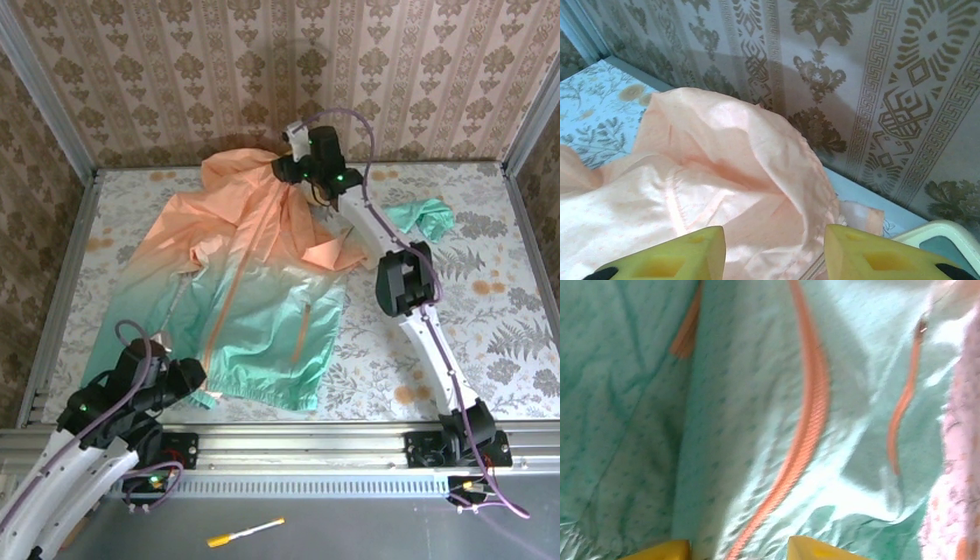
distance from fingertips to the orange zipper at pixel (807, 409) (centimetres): 7
